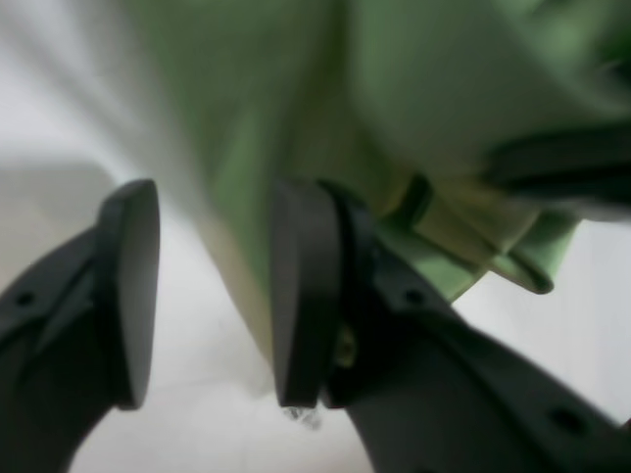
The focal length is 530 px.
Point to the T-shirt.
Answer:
[278,34]

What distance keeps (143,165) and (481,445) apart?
0.398ft

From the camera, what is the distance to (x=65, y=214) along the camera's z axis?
143 mm

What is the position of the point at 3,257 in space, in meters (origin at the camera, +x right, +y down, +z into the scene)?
(-0.086, 0.006, 0.135)

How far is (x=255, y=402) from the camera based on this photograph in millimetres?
168

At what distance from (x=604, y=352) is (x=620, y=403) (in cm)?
2.7

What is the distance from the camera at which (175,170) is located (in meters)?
0.158

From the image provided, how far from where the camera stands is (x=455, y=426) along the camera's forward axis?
7.2cm

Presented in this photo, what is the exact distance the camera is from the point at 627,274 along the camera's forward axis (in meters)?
0.276

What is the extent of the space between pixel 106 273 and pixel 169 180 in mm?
81

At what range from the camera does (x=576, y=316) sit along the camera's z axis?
25.7 cm

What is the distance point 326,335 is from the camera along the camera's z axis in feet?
0.282

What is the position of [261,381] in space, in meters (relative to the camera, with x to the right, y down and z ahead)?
(-0.018, 0.047, 0.170)

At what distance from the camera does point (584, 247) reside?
26.0cm
